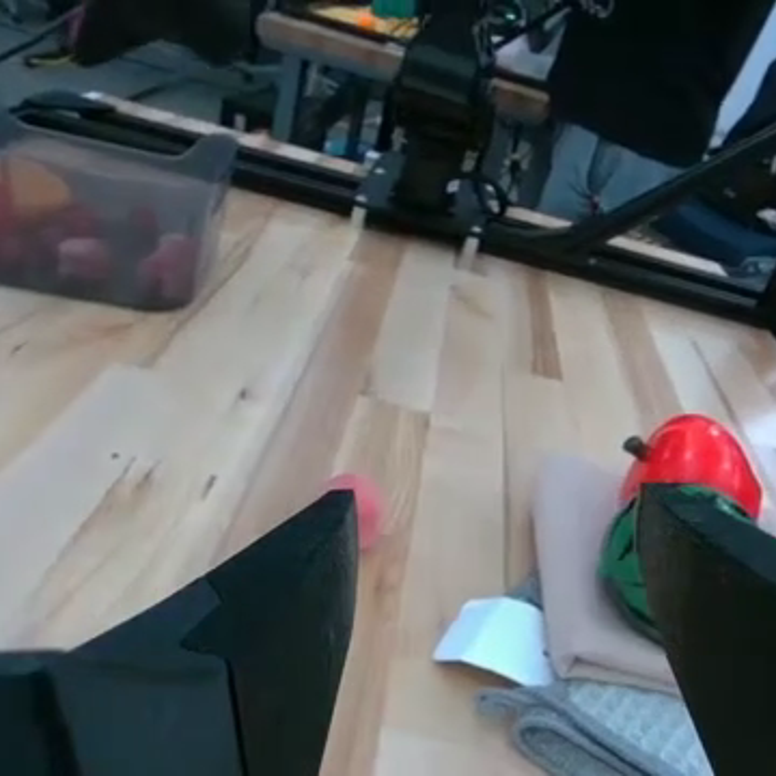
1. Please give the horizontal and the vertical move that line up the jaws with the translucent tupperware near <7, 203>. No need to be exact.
10 inches to the left, 1 inch up
